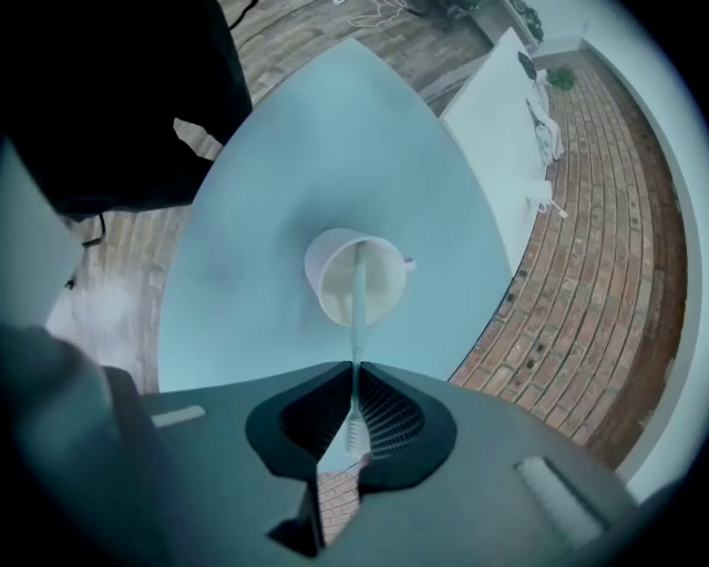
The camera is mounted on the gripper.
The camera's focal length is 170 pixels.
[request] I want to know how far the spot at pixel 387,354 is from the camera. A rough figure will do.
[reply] Close to 32 centimeters.
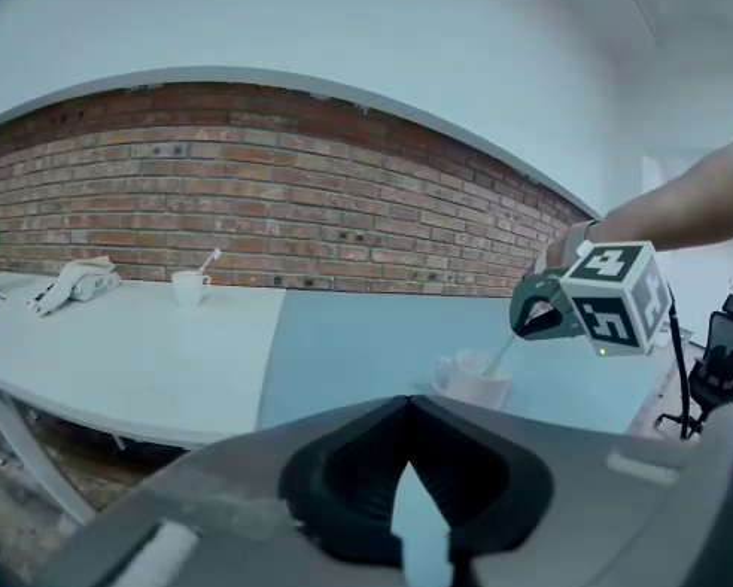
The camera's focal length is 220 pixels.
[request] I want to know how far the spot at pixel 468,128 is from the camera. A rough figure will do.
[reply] Close to 61 centimeters.
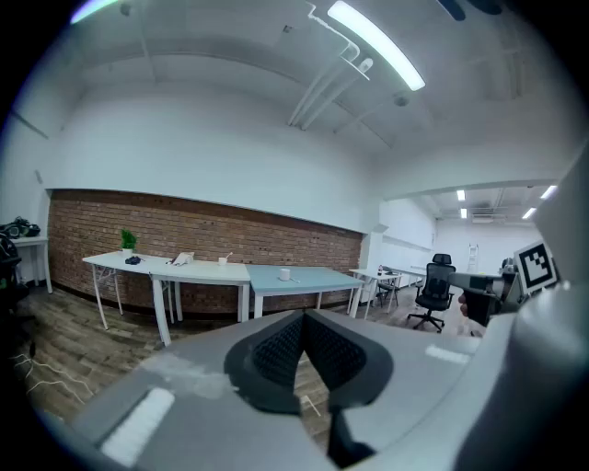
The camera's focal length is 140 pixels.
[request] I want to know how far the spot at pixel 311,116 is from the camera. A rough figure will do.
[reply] Close to 142 centimeters.
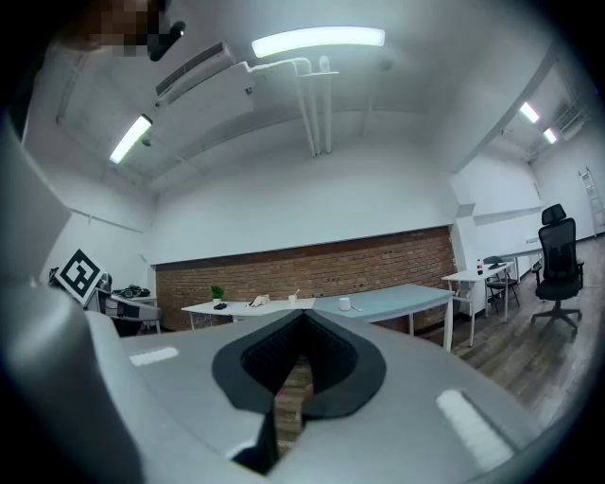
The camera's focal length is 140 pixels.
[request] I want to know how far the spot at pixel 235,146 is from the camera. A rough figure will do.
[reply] Close to 186 centimeters.
